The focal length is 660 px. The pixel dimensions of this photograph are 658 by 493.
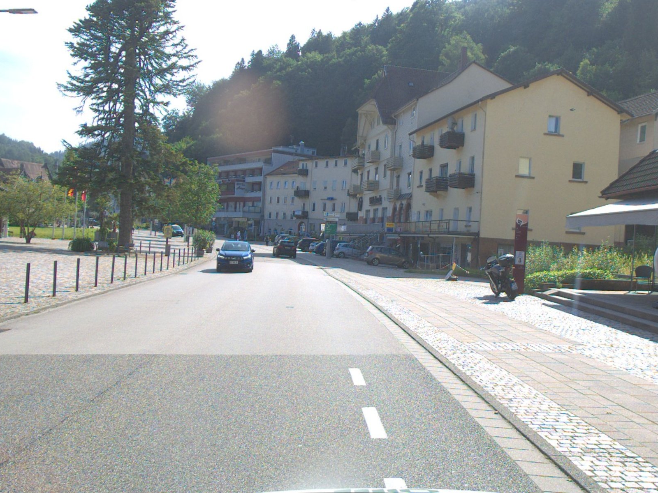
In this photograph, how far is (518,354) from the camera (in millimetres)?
9803

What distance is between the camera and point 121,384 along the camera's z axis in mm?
7251

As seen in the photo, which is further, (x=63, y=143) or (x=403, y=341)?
(x=63, y=143)

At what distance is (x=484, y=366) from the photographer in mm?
8617

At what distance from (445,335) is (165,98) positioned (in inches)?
1290

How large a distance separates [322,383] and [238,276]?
23.4 meters

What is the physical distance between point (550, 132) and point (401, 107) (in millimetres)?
27413

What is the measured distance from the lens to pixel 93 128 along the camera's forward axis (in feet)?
138

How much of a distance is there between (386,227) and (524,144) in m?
16.8

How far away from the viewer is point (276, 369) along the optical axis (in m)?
8.13

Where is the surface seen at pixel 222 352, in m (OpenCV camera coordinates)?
(-1.50, 1.43, 9.44)

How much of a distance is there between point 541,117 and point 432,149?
12.3 meters

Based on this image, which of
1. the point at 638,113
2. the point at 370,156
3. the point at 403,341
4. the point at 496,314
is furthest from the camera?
the point at 370,156

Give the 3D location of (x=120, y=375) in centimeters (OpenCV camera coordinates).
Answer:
(-243, 144, 784)

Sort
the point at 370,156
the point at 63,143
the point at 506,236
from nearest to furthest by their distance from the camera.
1. the point at 63,143
2. the point at 506,236
3. the point at 370,156

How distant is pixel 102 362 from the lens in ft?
28.0

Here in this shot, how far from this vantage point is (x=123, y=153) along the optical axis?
43.5 meters

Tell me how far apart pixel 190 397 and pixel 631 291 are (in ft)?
59.9

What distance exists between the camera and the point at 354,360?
9.00 meters

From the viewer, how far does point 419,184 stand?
63599 millimetres

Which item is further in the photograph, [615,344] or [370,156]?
[370,156]

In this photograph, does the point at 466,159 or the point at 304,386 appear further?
the point at 466,159

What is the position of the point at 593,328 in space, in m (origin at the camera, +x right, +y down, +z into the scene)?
(5.36, 1.59, 13.33)
